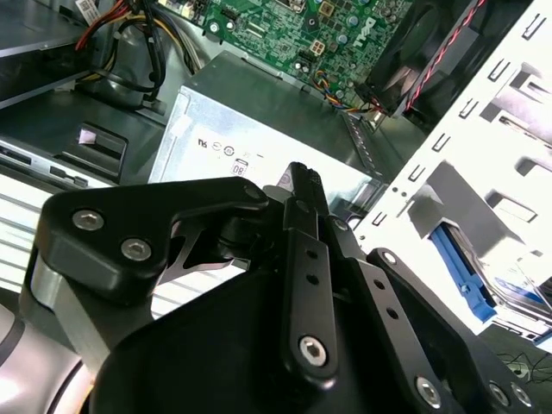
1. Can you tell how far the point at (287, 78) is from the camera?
Approximately 0.330 m.
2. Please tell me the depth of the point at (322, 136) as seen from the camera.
The camera is 0.242 m from the point at (322, 136).
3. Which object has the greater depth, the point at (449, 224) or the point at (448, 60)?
The point at (449, 224) is more distant.
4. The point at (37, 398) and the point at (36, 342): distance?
Best guess: 0.062 m.
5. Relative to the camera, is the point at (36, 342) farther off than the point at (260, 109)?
yes
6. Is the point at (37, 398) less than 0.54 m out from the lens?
yes
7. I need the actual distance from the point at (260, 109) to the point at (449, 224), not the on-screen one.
The distance is about 0.267 m.
